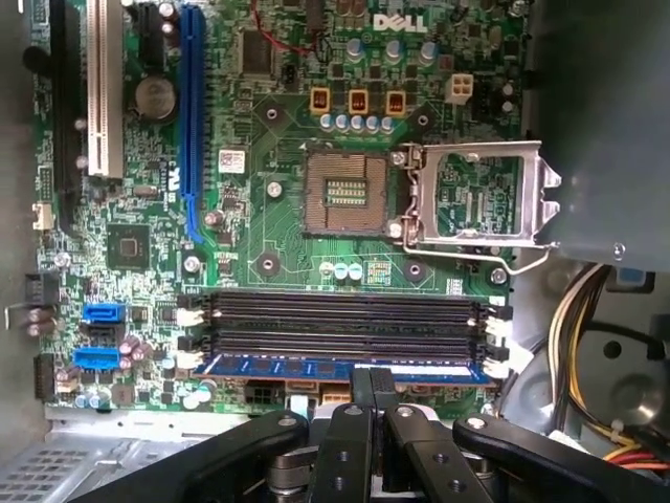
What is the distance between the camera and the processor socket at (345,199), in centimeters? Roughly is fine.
~21 cm.
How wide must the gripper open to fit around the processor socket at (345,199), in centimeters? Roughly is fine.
~4 cm.
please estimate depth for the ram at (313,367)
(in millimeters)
~198 mm.
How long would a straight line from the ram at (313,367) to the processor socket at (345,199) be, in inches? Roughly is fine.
~3 in.
